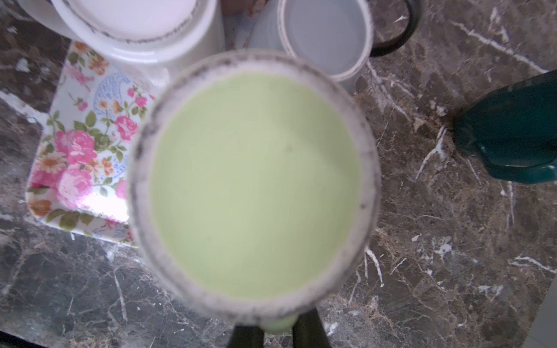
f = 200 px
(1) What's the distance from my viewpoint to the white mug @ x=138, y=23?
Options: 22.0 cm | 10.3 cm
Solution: 10.3 cm
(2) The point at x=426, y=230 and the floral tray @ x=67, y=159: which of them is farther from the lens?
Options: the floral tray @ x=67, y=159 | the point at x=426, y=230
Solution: the point at x=426, y=230
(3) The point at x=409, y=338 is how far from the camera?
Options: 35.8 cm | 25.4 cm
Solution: 25.4 cm
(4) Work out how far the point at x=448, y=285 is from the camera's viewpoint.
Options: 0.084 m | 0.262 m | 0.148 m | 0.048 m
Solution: 0.262 m
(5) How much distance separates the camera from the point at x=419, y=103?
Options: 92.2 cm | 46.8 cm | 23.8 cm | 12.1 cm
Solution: 23.8 cm
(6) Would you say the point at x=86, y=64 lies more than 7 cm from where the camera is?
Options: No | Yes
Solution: Yes
